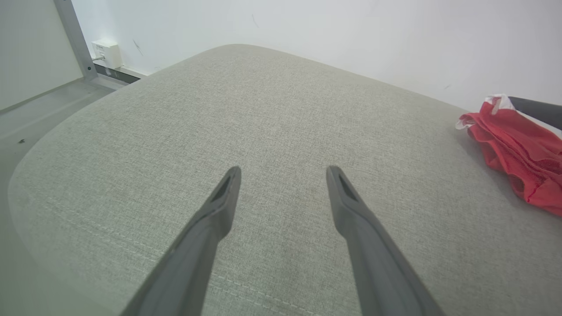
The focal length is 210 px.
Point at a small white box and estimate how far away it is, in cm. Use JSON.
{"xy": [106, 48], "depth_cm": 76.1}
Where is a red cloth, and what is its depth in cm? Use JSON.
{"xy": [520, 145], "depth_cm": 24.4}
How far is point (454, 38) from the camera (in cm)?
51.7
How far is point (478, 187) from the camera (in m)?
0.239
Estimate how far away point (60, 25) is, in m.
0.576
